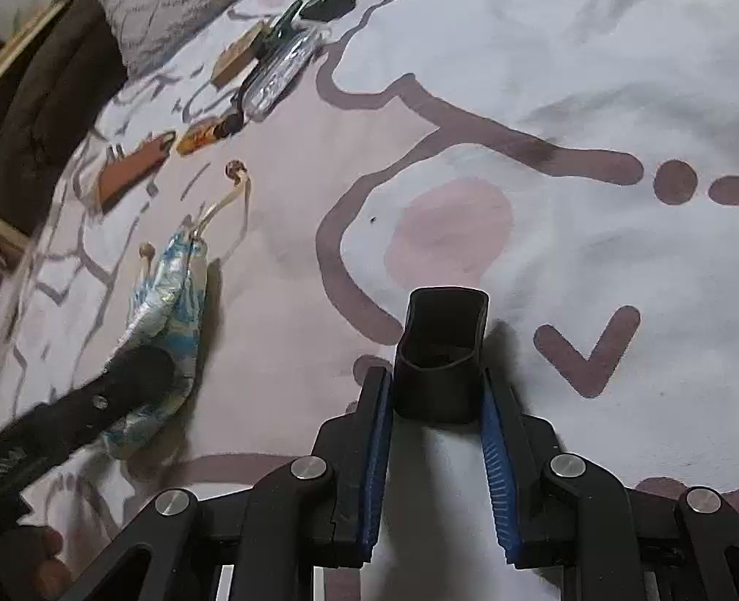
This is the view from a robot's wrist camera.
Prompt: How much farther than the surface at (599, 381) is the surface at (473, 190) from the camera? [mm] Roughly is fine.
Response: 47 millimetres.

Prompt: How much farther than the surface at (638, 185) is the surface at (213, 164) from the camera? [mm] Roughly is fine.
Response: 199 millimetres.

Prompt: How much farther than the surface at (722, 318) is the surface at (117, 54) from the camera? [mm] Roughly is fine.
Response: 675 millimetres.

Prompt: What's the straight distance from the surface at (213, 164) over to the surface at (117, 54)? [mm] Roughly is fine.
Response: 751 millimetres.

